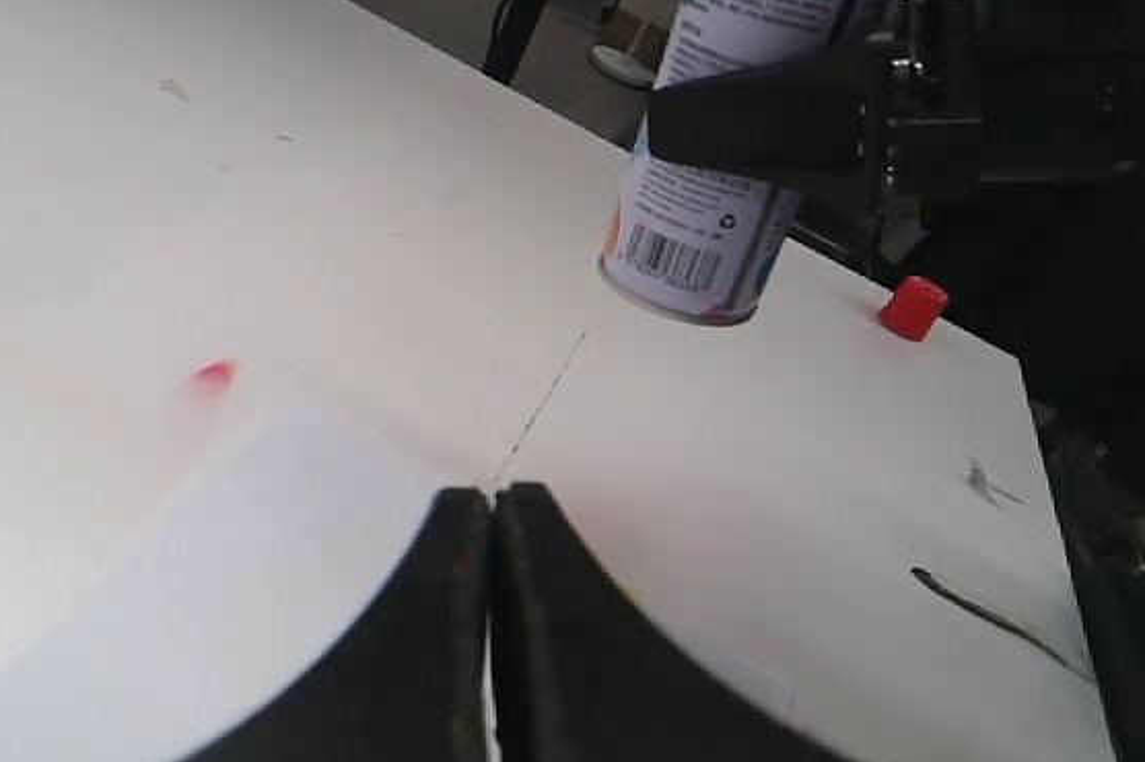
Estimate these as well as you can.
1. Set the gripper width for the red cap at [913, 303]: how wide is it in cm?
3.5 cm.
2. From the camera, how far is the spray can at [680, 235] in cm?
28.2 cm.
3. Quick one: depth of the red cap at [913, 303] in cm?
71.5 cm.
